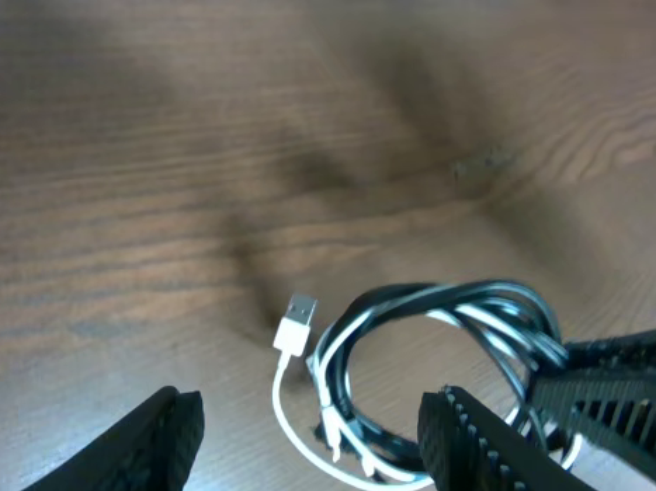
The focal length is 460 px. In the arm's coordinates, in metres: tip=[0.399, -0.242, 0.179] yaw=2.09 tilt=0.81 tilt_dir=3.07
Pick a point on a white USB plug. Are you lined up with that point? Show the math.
White USB plug: at (298, 326)
Spot straight below the gripper: (143, 366)
Offset right in the picture ≈ 0.070 m
Offset up in the picture ≈ 0.023 m
Picture right, in the arm's axes = (cos(yaw), sin(yaw)) = (cos(2.09), sin(2.09)) = (-0.496, 0.868)
Picture up, in the arm's axes = (-sin(yaw), cos(yaw)) = (-0.868, -0.496)
Move = offset right × picture right + offset up × picture up = 0.070 × (-0.496, 0.868) + 0.023 × (-0.868, -0.496) = (-0.055, 0.049) m
Target = tip + move = (0.399, -0.242) + (-0.055, 0.049) = (0.344, -0.193) m
Length of the move = √((-0.055)² + 0.049²) = 0.074 m
Lined up (within 0.02 m)? 0.074 ≥ 0.02, so no
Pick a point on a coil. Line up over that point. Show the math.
Coil: at (437, 357)
Spot straight below the gripper: (143, 366)
Offset right in the picture ≈ 0.221 m
Offset up in the picture ≈ 0.003 m
Picture right, in the arm's axes = (cos(yaw), sin(yaw)) = (cos(2.09), sin(2.09)) = (-0.496, 0.868)
Picture up, in the arm's axes = (-sin(yaw), cos(yaw)) = (-0.868, -0.496)
Move = offset right × picture right + offset up × picture up = 0.221 × (-0.496, 0.868) + 0.003 × (-0.868, -0.496) = (-0.112, 0.190) m
Target = tip + move = (0.399, -0.242) + (-0.112, 0.190) = (0.287, -0.052) m
Length of the move = √((-0.112)² + 0.190²) = 0.221 m
Lined up before the move (within 0.02 m)? 0.221 ≥ 0.02, so no
